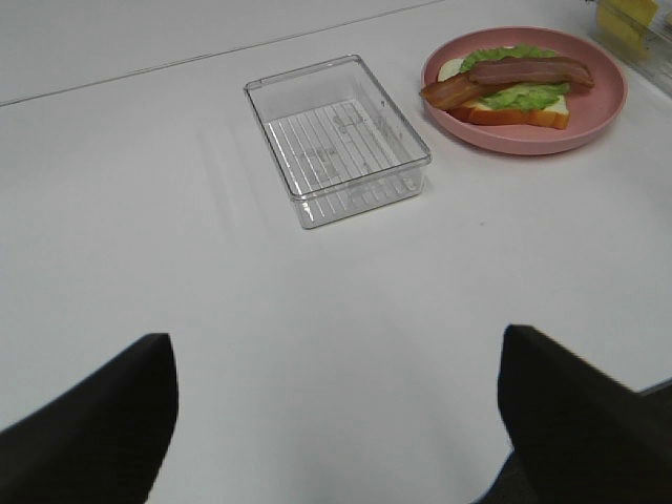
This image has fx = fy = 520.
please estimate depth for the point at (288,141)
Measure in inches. 22.1 in from the camera.
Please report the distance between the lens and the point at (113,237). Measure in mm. Estimated at 484 mm.
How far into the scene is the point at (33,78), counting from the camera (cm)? Somewhere near 67.8 cm.
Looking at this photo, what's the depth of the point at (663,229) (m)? About 0.447 m.
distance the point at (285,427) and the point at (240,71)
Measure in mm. Close to 457 mm.
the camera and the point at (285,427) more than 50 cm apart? Nope
